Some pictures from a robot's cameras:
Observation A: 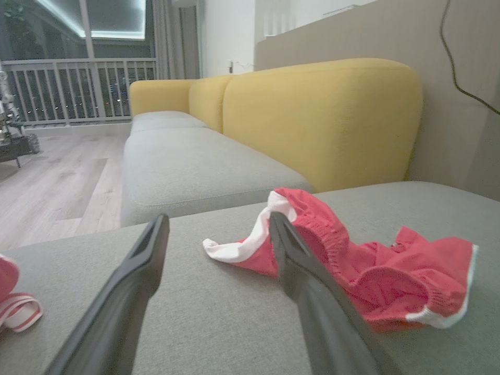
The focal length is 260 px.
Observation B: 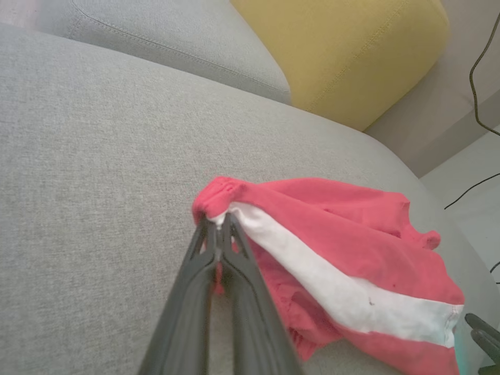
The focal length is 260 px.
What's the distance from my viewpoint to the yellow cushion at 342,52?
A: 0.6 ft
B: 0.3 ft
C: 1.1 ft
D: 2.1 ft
D
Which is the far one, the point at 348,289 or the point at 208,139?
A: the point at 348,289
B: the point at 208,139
B
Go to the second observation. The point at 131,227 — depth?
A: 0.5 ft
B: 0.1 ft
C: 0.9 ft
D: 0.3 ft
A
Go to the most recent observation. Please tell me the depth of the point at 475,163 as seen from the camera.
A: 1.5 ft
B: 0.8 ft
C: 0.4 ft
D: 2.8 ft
D
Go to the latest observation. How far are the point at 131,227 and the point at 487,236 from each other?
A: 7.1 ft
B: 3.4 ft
B
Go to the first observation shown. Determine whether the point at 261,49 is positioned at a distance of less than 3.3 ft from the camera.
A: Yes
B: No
B
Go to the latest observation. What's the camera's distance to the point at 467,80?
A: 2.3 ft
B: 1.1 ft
A
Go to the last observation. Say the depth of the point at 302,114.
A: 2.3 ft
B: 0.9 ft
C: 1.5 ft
C
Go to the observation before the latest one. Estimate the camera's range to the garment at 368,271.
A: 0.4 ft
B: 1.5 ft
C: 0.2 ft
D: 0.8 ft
D
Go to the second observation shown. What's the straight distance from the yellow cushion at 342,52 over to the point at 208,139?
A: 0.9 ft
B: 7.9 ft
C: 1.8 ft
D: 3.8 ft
C
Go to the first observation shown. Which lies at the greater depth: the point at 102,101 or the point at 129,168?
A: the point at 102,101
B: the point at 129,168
A
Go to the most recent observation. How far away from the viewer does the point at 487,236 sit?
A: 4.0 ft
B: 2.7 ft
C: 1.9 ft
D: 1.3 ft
B
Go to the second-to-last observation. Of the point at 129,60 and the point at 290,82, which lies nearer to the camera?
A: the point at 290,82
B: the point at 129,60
A
